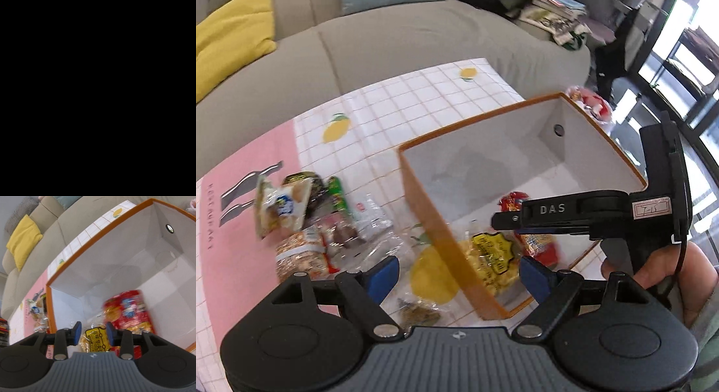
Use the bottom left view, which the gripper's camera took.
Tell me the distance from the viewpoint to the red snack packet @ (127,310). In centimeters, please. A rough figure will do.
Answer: 17 cm
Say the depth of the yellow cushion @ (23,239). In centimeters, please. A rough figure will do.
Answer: 79 cm
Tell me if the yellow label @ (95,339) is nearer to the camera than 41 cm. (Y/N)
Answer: Y
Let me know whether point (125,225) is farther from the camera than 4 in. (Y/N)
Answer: Y
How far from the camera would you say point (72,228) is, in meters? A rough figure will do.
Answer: 0.53 m
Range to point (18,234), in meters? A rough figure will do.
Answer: 0.78 m
